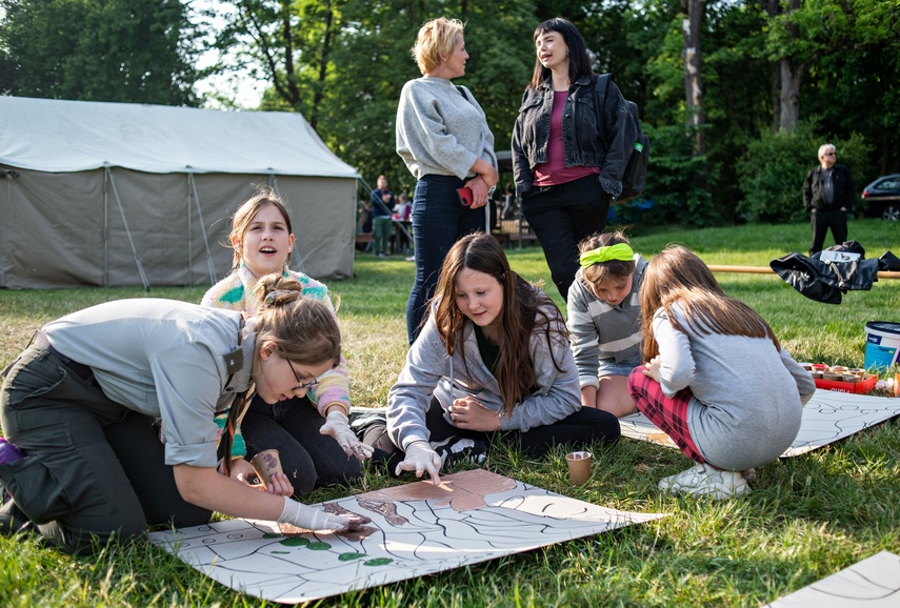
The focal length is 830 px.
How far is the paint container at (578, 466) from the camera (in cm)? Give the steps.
Edge pixels: (578, 451), (578, 485)
Actual span: about 11.3 cm
Span in pixels = 485 - 451 = 34 px
Depth = focal length * actual span / span in pixels = 830 * 11.3 / 34 = 275.9 cm
